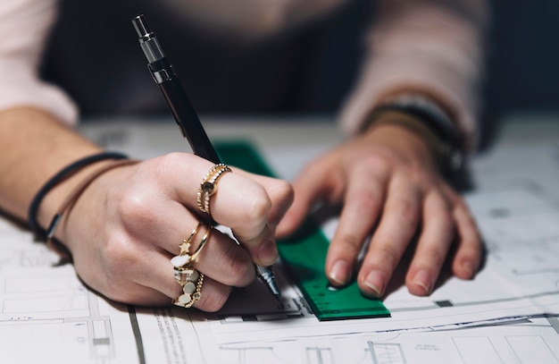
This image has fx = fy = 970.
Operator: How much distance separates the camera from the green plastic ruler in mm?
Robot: 497
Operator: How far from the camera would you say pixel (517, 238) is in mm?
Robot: 537
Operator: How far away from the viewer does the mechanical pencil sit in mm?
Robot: 415
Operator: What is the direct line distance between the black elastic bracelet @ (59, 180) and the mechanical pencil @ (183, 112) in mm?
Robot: 96
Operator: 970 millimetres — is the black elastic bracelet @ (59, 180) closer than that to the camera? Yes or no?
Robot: Yes
